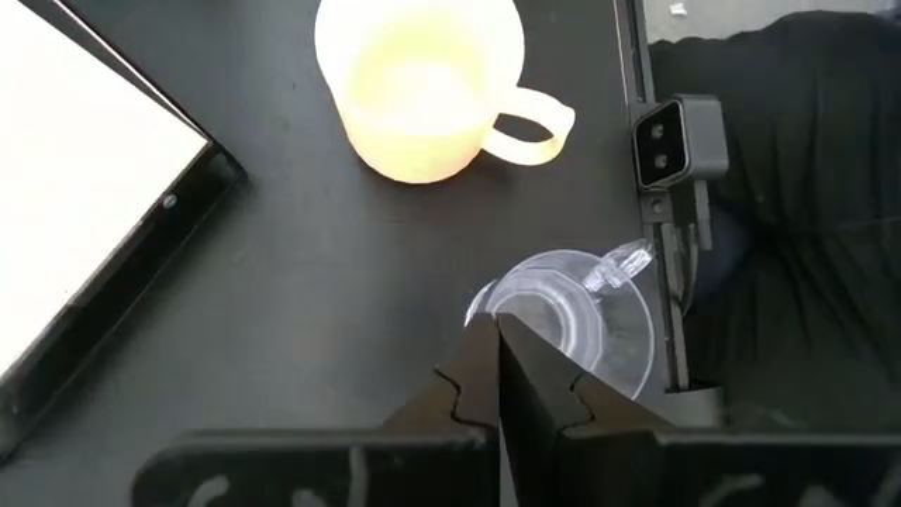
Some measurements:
> wrist cam: the handle located at [530, 104] above or below the jaws' center line, how far
(A) 2.0 inches up
(B) 2.0 inches down
A
> wrist cam: the mug located at [420, 58] above or below the jaws' center line, how far
(A) 2.8 inches down
(B) 2.8 inches up
B
> The mug located at [420, 58] is on the left or the right of the end effector?
(A) right
(B) left
B
